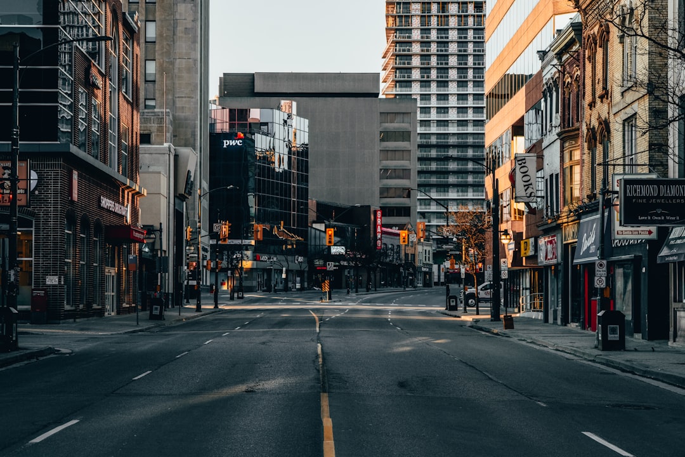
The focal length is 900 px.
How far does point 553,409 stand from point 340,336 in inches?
687

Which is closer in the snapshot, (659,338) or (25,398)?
(25,398)

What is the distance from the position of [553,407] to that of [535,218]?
115ft

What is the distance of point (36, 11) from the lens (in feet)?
132

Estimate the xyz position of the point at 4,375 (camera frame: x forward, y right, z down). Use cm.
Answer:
(1967, -741, 322)

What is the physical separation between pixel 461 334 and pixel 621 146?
9185 mm

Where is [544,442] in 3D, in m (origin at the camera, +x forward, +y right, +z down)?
(11.25, 2.53, 2.67)

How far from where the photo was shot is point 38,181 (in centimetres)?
3925

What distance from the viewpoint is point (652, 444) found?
11328 millimetres

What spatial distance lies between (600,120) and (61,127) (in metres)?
23.3

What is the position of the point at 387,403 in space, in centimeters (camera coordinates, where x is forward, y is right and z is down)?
(1449, 73, 282)

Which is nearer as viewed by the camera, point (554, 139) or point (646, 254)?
point (646, 254)

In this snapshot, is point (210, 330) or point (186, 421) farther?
point (210, 330)

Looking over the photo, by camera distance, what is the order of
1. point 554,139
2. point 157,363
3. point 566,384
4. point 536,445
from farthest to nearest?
point 554,139, point 157,363, point 566,384, point 536,445

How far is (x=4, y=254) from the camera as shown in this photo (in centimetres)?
3362

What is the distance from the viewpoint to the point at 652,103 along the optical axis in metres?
29.1

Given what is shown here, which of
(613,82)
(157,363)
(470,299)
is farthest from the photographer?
(470,299)

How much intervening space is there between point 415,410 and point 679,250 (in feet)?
50.2

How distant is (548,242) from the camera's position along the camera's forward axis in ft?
144

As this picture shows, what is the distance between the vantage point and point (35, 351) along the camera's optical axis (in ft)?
80.2

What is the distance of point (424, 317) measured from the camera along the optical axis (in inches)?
2018

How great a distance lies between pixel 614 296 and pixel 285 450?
85.2 feet

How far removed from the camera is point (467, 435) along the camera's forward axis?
11500 mm
